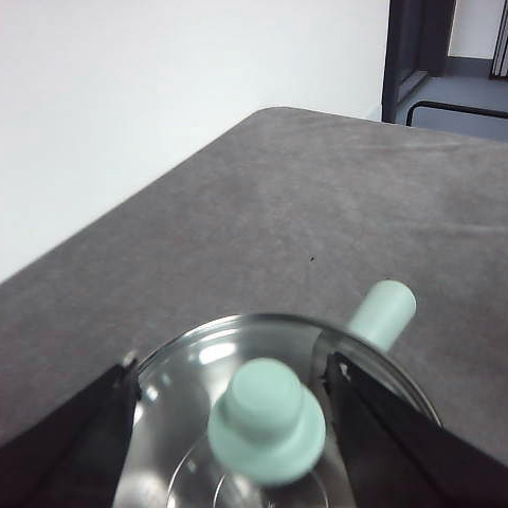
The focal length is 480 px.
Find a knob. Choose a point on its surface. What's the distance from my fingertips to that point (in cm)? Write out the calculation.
Where the fingertips would meet: at (236, 369), depth ≈ 12.3 cm
Knob: at (267, 420), depth ≈ 18.8 cm
Forward = object depth - fingertip depth = 18.8 - 12.3 = 6.5 cm
Right of the fingertips ≈ 1.3 cm
Down from the fingertips ≈ 3.5 cm
Distance = √(forward² + right² + down²) = √(6.5² + 1.3² + 3.5²) = 7.5 cm
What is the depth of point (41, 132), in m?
0.546
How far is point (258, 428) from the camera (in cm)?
18.9
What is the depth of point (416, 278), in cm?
50.6
